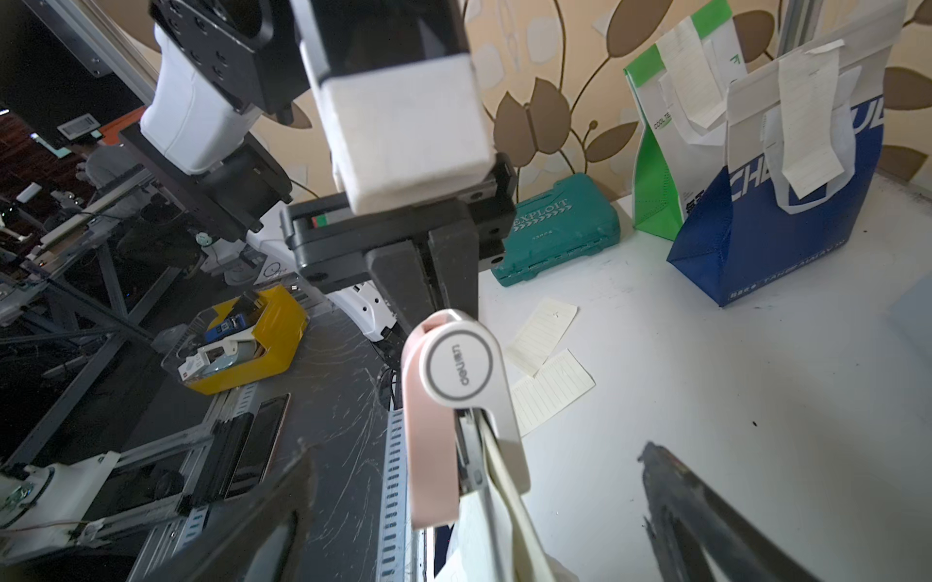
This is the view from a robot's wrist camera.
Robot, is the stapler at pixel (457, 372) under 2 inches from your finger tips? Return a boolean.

True

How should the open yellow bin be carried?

Keep it level so the items inside don't spill out.

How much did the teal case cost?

Can't tell from the photo

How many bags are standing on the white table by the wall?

Two bags

